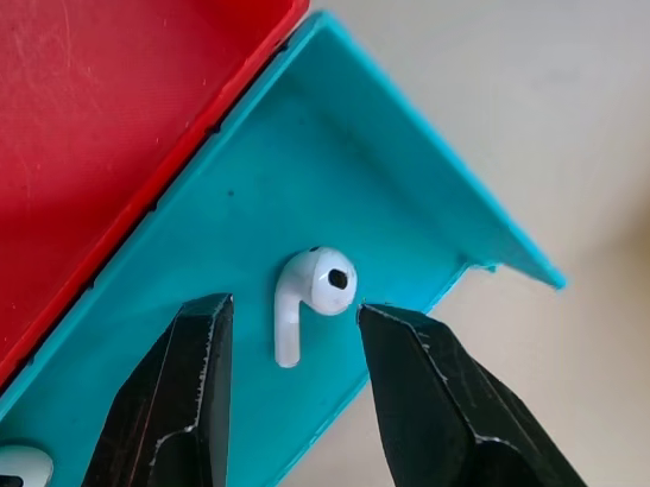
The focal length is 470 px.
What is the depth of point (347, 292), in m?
0.114
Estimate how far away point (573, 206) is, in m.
0.129
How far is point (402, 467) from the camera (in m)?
0.079
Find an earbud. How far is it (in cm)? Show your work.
Position in the image: (320, 278)
Endpoints: (274, 333), (344, 255)
Size in pixels = √((344 − 274)² + (333 − 255)²) = 105 px
Physical size ≈ 2.6 cm
Distance = focal length × physical size ÷ size in pixels = 470 × 2.6 ÷ 105 = 11.6 cm
